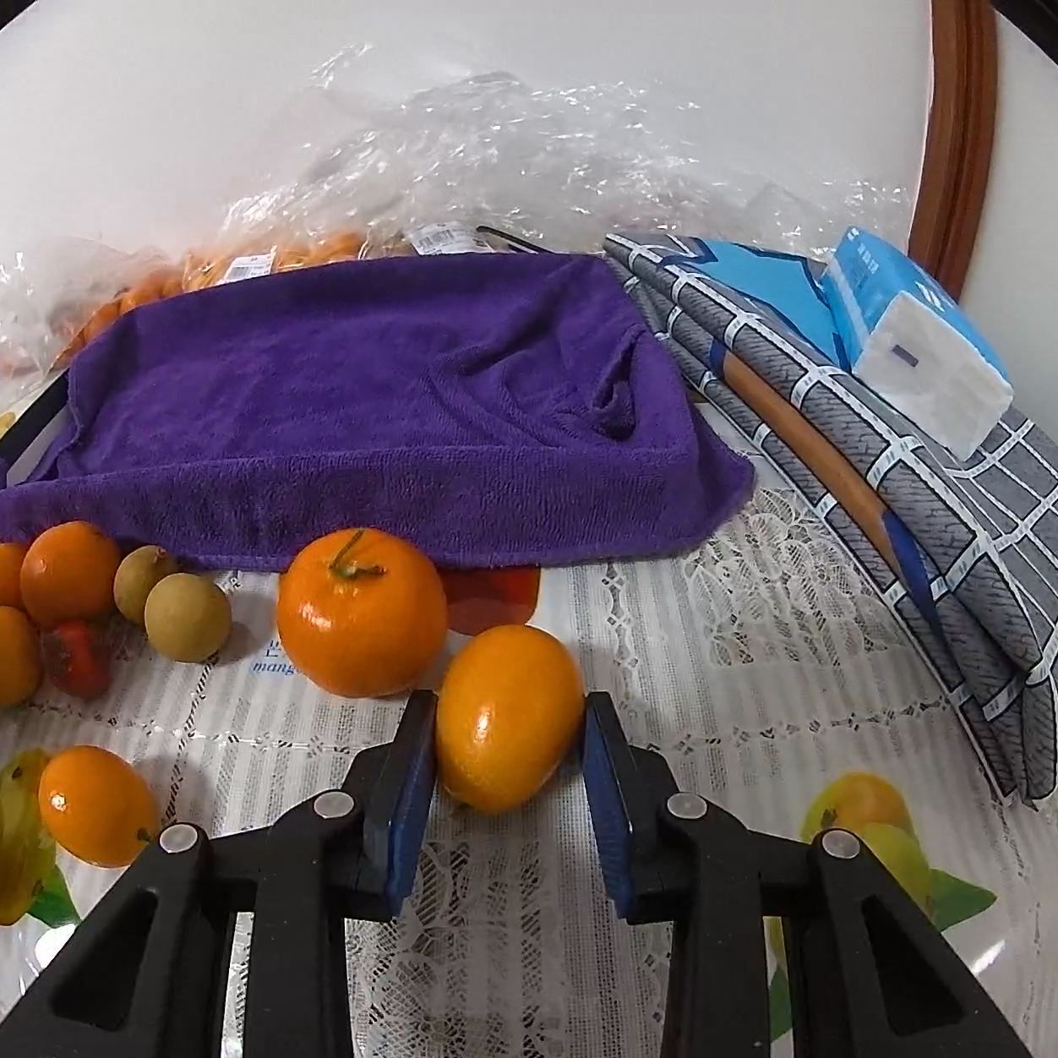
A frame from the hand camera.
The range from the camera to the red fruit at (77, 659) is 4.5 inches.
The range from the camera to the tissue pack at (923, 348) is 6.6 inches.
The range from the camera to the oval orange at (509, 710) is 3.8 inches.
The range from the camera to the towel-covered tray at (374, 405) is 8.2 inches.
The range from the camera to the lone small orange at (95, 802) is 3.3 inches.
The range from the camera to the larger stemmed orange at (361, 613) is 4.3 inches.
